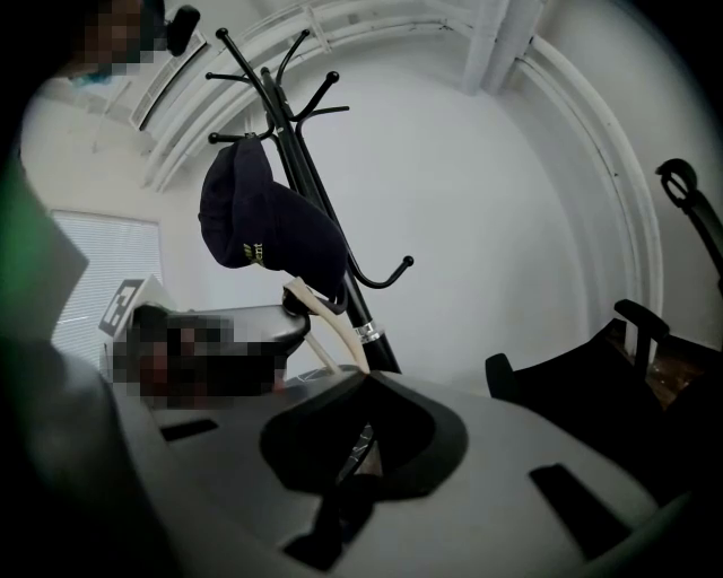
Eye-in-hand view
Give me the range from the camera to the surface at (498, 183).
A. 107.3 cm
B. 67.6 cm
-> B.
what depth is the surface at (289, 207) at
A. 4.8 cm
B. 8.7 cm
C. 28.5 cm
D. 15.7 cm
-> D.
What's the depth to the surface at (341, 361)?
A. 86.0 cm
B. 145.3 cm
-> A.
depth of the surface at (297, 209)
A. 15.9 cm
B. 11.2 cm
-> A.
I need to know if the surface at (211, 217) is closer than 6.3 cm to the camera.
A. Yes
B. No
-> B.
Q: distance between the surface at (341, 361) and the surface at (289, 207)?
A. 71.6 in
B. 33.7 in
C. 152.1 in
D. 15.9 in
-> B.
